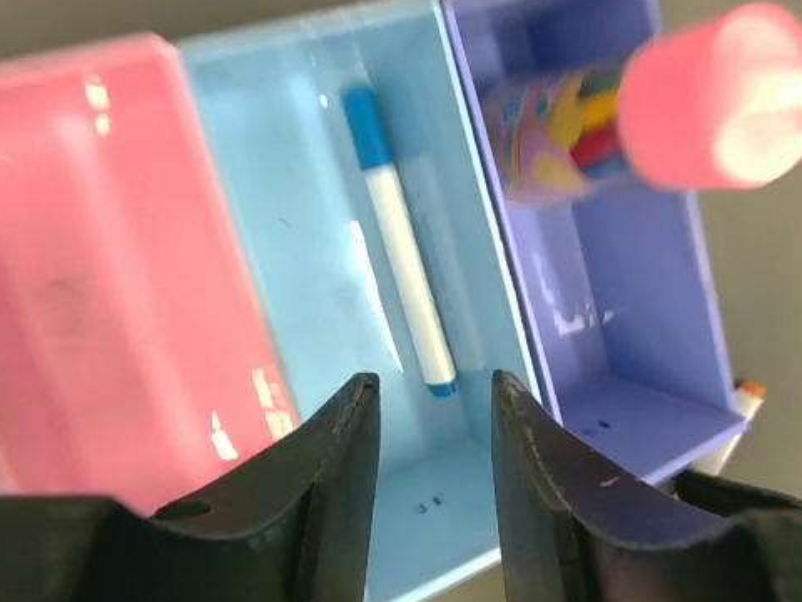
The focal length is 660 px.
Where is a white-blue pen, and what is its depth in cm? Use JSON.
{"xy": [358, 99], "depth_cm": 23.7}
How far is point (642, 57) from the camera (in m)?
0.166
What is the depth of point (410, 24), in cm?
18.8
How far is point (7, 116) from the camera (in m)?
0.187
